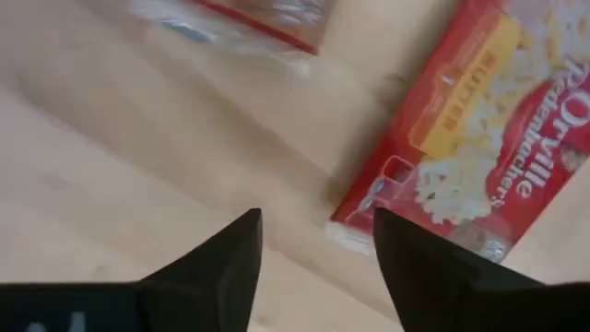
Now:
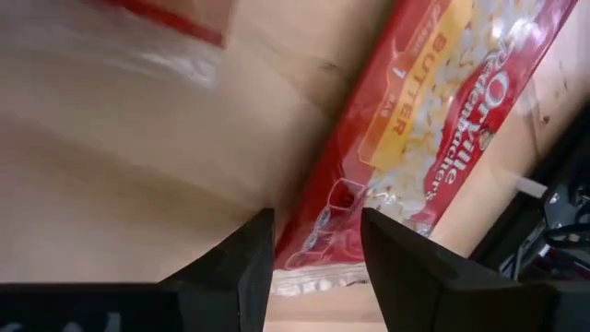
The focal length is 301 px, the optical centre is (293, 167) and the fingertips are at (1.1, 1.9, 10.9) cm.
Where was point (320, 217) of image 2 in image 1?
[375, 183]
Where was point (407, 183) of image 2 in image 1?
[462, 178]
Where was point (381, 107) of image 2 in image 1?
[430, 105]
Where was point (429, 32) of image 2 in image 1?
[475, 50]
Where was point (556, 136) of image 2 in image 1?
out of view
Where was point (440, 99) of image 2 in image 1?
[496, 107]
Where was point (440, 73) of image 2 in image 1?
[493, 85]
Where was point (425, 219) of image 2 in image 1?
[495, 228]
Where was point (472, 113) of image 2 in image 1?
[544, 127]
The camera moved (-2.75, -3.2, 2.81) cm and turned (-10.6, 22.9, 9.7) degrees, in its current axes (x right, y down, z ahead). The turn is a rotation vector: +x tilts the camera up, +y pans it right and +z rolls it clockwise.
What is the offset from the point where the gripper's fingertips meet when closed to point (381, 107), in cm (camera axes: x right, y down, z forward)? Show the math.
In image 1: (430, 105)
Lens distortion: small
With the camera's turn undone = (430, 105) rotated by (10.6, -22.9, -9.7) degrees = (289, 40)
Parallax in x = 289 − 381 = -92 px
Pixels from centre = 289 − 293 = -4 px
Depth = (focal length × move right − pixels from centre × move ahead) ÷ parallax = (301 × (-2.75) − (-4) × 2.81) ÷ (-92) = (-827.75 − (-11.24)) ÷ (-92) = -816.51 ÷ (-92) = 8.9 cm
Right of the camera = (x − centre x) × depth ÷ focal length = (381 − 293) × 8.9 ÷ 301 = 2.6 cm
Down from the camera = (y − centre y) × depth ÷ focal length = (107 − 167) × 8.9 ÷ 301 = -1.8 cm
From the fingertips = (right, down, depth) − fingertips = (2.6, -1.8, 8.9) − (1.1, 1.9, 10.9) = (1.5, -3.7, -2.0) cm
Between the fingers? no
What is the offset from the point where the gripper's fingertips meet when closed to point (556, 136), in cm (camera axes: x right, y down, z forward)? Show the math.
In image 1: out of view, so can't triangulate
Depth ≈ 24.3 cm
Right of the camera ≈ 21.6 cm
Down from the camera ≈ -2.6 cm
From the fingertips = (right, down, depth) − fingertips = (21.6, -2.6, 24.3) − (1.1, 1.9, 10.9) = (20.5, -4.5, 13.4) cm
Between the fingers? no
